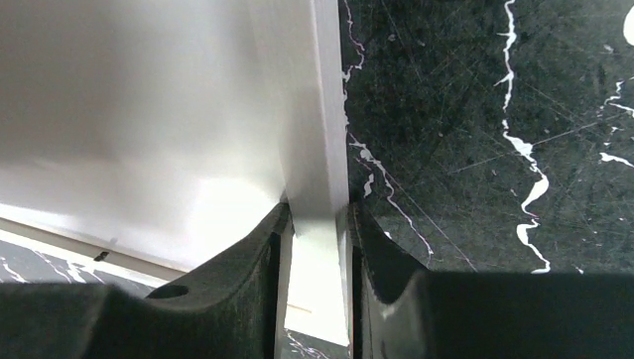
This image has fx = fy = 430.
**Question:** Estimate the distance between the camera and the surface at (405, 1).
(A) 12 millimeters (B) 46 millimeters (C) 23 millimeters (D) 91 millimeters
**Answer:** D

**Question:** Estimate depth: the surface at (186, 99).
(A) 83 millimeters (B) 132 millimeters
**Answer:** B

**Question:** Ranking the surface at (165, 231) and the surface at (218, 118) by distance from the camera, which comes out farther?
(A) the surface at (165, 231) (B) the surface at (218, 118)
**Answer:** A

**Question:** Guess how far the surface at (414, 122) is from the lens.
(A) 21 millimeters (B) 65 millimeters (C) 114 millimeters (D) 37 millimeters
**Answer:** C

**Question:** How far back from the lens is the surface at (410, 78)?
(A) 105 millimeters (B) 169 millimeters
**Answer:** A

**Question:** Now find how far the surface at (602, 169) is from the surface at (410, 78).
(A) 35 millimeters (B) 54 millimeters
**Answer:** B

**Question:** How far from the surface at (186, 99) is the surface at (405, 1)?
(A) 49 millimeters (B) 110 millimeters (C) 73 millimeters
**Answer:** C

**Question:** Distance of the surface at (602, 169) from the lens?
(A) 73 millimeters (B) 51 millimeters (C) 148 millimeters (D) 104 millimeters
**Answer:** D

